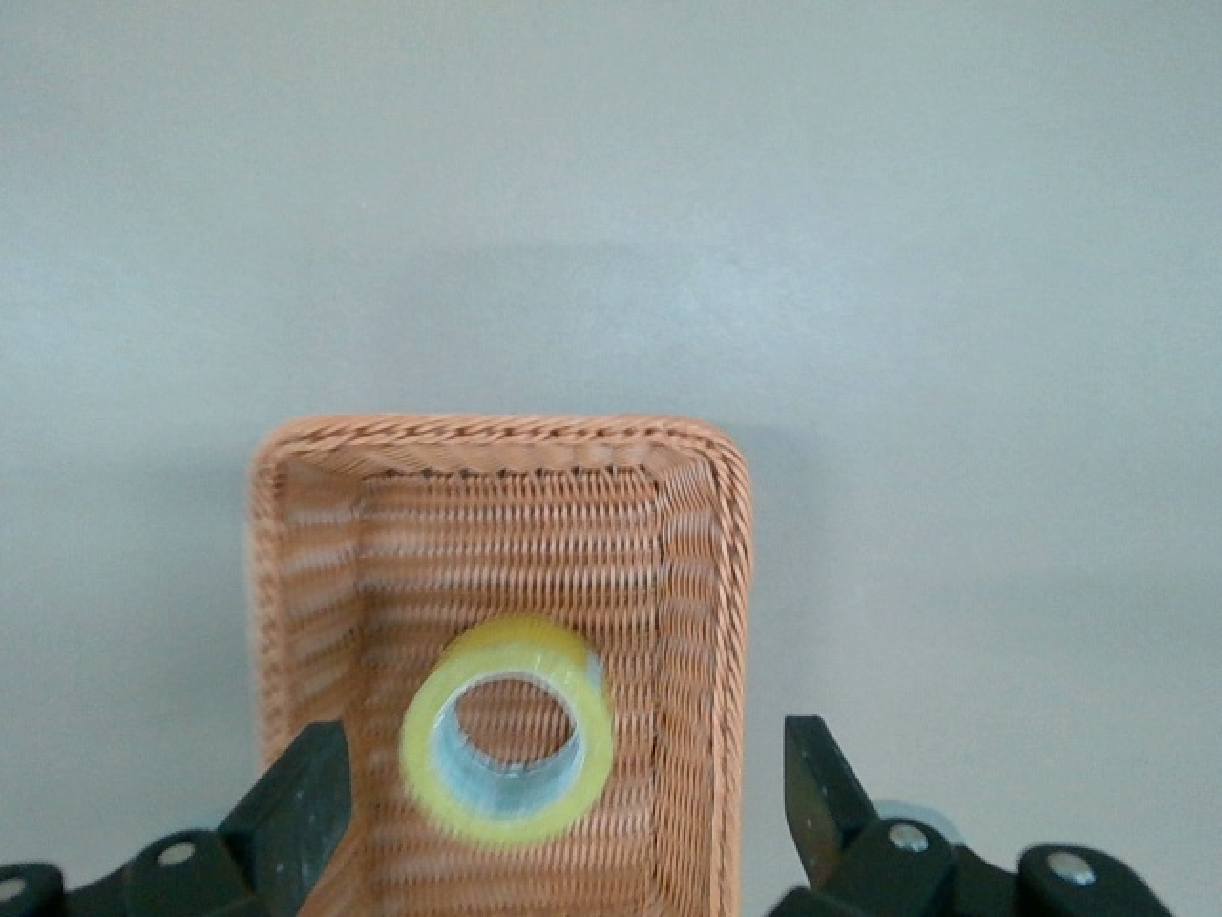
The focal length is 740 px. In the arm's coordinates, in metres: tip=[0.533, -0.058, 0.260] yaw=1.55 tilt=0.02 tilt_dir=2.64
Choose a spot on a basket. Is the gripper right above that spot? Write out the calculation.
Basket: at (405, 530)
Spot straight below the gripper: (588, 523)
Offset right in the picture ≈ -0.103 m
Offset up in the picture ≈ -0.003 m
Picture right, in the arm's axes = (cos(yaw), sin(yaw)) = (cos(1.55), sin(1.55)) = (0.021, 1.000)
Picture up, in the arm's axes = (-sin(yaw), cos(yaw)) = (-1.000, 0.021)
Move = offset right × picture right + offset up × picture up = -0.103 × (0.021, 1.000) + (-0.003) × (-1.000, 0.021) = (0.001, -0.103) m
Target = tip + move = (0.533, -0.058) + (0.001, -0.103) = (0.534, -0.161) m
Length of the move = √(0.001² + (-0.103)²) = 0.103 m
Lined up (within 0.02 m)? 0.103 ≥ 0.02, so no
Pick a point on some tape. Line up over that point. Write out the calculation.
Tape: at (478, 797)
Spot straight below the gripper: (588, 523)
Offset right in the picture ≈ -0.061 m
Offset up in the picture ≈ -0.143 m
Picture right, in the arm's axes = (cos(yaw), sin(yaw)) = (cos(1.55), sin(1.55)) = (0.021, 1.000)
Picture up, in the arm's axes = (-sin(yaw), cos(yaw)) = (-1.000, 0.021)
Move = offset right × picture right + offset up × picture up = -0.061 × (0.021, 1.000) + (-0.143) × (-1.000, 0.021) = (0.142, -0.064) m
Target = tip + move = (0.533, -0.058) + (0.142, -0.064) = (0.675, -0.122) m
Length of the move = √(0.142² + (-0.064)²) = 0.156 m
Lined up already (within 0.02 m)? 0.156 ≥ 0.02, so no
